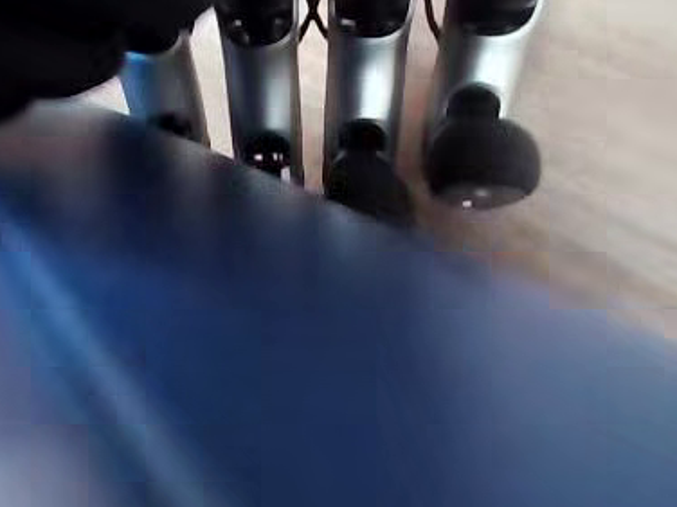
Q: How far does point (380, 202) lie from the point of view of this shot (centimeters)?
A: 11.8
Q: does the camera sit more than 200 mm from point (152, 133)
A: no
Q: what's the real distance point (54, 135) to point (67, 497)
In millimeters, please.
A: 60
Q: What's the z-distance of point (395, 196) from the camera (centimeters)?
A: 12.2
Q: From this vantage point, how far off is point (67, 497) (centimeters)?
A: 5.3
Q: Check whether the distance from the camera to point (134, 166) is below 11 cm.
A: yes
